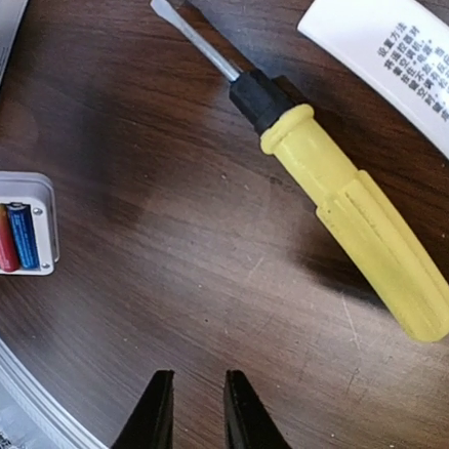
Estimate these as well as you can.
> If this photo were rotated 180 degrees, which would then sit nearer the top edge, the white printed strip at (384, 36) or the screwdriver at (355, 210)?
the screwdriver
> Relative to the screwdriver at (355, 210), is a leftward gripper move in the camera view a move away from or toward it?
away from
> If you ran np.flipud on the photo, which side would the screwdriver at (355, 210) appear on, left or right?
right
